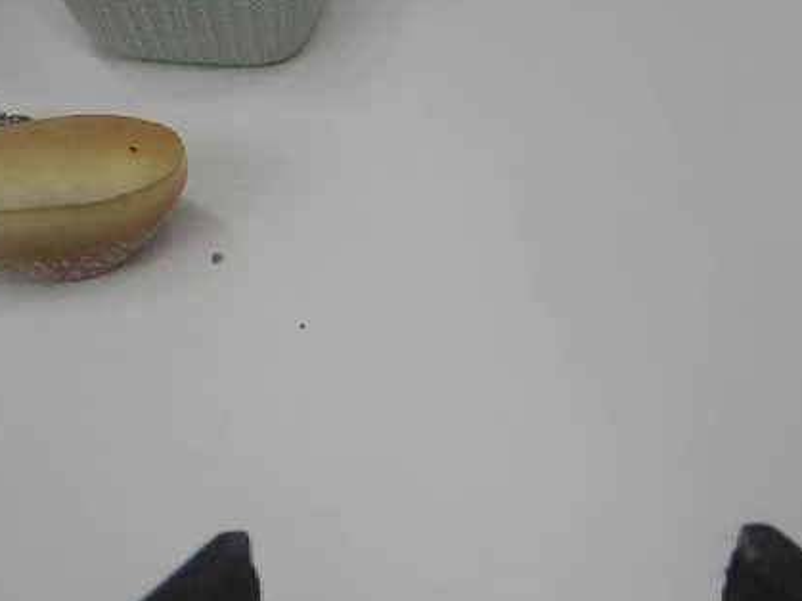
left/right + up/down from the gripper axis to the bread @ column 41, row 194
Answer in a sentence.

In the gripper's own frame, pointing the fingers straight at the bread @ column 41, row 194 calls for a shift of 0.176 m to the left and 0.026 m down.

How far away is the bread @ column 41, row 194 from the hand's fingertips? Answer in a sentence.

The bread @ column 41, row 194 sits 0.335 m from the gripper's fingertips.

